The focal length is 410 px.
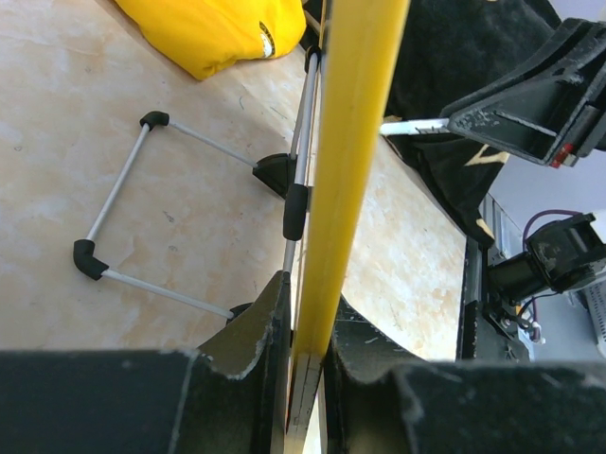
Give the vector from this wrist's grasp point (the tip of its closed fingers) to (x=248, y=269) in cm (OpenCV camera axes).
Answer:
(-4.2, 1.4, 17.2)

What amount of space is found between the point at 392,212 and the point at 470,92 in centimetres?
21.8

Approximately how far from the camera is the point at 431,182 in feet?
2.169

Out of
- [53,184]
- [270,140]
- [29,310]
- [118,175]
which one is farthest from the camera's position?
[270,140]

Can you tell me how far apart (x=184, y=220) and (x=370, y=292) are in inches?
7.87

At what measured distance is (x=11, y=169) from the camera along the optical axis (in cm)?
23.8

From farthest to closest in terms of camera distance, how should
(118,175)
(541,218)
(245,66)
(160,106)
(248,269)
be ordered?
1. (541,218)
2. (245,66)
3. (160,106)
4. (248,269)
5. (118,175)

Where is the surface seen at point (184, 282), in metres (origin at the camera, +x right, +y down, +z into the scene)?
(-0.081, 0.038, 0.277)

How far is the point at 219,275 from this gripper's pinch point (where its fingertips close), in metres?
0.162

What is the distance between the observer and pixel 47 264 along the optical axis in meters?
0.224

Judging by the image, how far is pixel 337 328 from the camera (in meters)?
0.094

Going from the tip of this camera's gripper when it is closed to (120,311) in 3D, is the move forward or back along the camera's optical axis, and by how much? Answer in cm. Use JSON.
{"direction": "forward", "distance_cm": 8.8}

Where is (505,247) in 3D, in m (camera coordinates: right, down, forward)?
(0.378, 0.038, 0.763)

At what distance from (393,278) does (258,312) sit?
36.2 centimetres

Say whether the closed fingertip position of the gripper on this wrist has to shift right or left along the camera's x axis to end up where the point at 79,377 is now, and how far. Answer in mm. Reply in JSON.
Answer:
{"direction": "left", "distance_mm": 18}

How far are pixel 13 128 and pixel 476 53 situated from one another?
561 millimetres

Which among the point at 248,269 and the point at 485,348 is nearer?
the point at 248,269

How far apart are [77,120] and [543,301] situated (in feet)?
2.621

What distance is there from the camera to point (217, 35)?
1.336 feet

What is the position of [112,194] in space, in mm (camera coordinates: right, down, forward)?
(-127, -22, 271)

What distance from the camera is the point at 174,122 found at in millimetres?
346

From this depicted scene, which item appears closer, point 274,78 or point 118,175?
point 118,175

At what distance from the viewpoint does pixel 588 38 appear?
28.0 centimetres

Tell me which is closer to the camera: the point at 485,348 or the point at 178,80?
the point at 178,80

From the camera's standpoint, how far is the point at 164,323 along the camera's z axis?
251 mm

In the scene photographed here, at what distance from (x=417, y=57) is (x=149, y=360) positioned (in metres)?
0.621

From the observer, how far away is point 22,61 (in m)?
0.279
